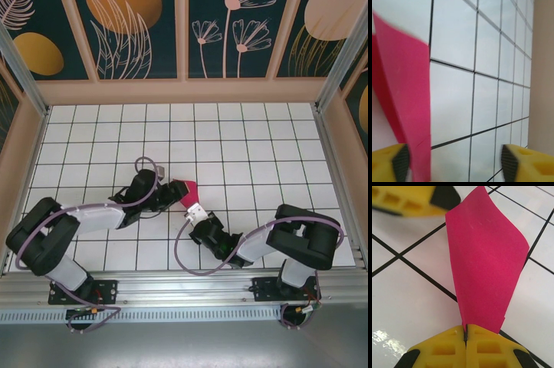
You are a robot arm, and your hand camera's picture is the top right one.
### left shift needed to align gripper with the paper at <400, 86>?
yes

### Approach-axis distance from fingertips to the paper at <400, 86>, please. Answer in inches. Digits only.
3

